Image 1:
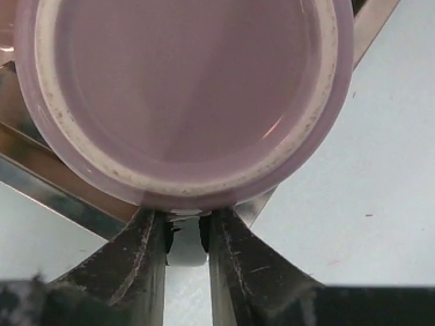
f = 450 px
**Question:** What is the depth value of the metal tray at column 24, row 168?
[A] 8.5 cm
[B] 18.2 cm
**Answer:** B

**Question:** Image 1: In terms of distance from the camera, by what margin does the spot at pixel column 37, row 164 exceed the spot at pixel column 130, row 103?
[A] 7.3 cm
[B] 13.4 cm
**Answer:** A

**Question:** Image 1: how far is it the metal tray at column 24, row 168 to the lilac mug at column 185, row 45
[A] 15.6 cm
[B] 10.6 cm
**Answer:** B

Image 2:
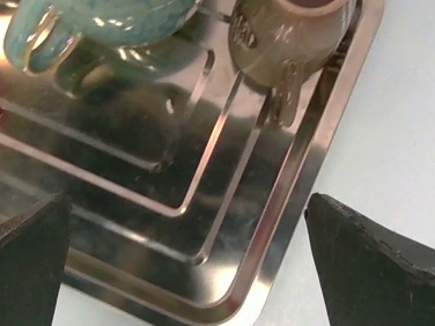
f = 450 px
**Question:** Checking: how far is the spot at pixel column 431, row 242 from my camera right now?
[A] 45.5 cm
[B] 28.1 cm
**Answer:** B

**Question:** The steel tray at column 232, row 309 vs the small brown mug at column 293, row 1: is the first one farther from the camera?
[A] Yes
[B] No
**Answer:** A

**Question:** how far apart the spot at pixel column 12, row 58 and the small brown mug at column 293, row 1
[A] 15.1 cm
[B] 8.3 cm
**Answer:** A

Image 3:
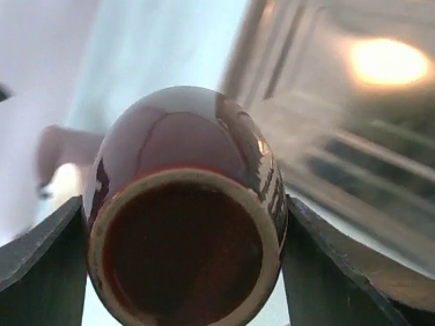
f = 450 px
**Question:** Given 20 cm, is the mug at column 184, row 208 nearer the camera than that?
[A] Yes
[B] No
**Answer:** A

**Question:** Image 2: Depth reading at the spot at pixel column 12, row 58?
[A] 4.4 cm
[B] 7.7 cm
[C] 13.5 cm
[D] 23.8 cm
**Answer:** D

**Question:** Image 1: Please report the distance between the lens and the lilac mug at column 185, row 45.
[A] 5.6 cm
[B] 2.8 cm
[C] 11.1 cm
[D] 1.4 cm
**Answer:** C

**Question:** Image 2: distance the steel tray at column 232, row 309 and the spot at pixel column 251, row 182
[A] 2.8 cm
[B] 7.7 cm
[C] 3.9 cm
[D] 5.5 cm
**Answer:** B

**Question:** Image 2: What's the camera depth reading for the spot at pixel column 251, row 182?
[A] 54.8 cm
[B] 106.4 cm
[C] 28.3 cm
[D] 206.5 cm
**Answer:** C

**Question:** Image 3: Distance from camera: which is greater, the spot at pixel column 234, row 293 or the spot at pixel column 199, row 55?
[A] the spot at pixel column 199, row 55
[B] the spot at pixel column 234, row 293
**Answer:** A

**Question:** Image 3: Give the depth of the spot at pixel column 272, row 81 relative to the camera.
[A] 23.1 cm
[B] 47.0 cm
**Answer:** B

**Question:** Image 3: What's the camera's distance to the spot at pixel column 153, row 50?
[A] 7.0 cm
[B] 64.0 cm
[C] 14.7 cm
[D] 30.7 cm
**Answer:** B

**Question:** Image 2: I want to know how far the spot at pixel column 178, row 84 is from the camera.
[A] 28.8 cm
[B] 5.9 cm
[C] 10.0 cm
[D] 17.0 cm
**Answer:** A

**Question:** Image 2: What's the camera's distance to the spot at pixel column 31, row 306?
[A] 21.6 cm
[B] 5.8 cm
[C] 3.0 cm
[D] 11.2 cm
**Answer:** D

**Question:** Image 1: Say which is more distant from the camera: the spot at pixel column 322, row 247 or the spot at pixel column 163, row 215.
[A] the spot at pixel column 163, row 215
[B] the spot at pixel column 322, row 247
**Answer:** B

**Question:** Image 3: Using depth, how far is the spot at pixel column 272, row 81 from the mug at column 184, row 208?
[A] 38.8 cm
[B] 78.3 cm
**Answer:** A

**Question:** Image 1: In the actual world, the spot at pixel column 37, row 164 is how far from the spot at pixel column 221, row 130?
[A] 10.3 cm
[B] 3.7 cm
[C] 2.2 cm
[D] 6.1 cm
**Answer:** A

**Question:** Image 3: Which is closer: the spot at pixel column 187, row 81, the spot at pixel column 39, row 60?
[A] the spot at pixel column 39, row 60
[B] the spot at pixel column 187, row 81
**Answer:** B

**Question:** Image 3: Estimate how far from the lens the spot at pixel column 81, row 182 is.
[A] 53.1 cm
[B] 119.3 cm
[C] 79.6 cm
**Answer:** A

